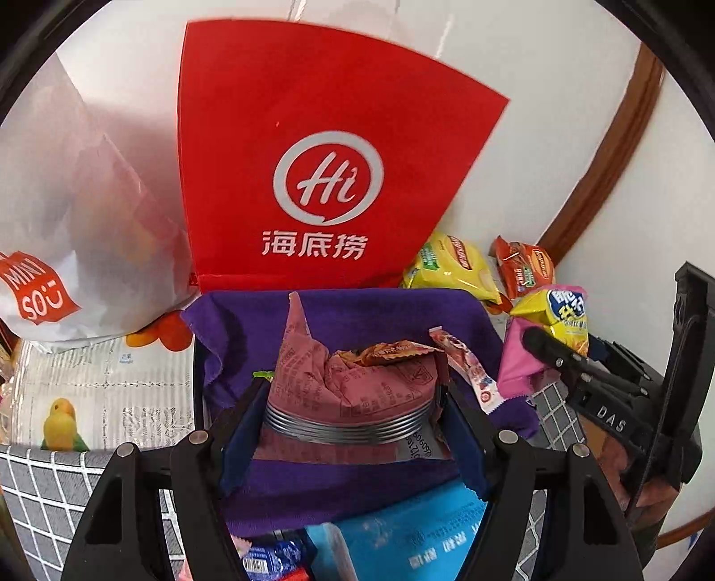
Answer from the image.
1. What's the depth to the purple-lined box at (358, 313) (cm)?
Around 30.1 centimetres.
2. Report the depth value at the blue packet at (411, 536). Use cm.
Around 13.6 centimetres.
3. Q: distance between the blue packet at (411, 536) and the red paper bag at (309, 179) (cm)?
Around 26.2 centimetres.
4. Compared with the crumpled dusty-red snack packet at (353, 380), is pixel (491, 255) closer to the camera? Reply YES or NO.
NO.
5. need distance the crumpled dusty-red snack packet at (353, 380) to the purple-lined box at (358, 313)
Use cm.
Around 20.0 centimetres.
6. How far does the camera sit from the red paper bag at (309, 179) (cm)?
Around 18.3 centimetres.
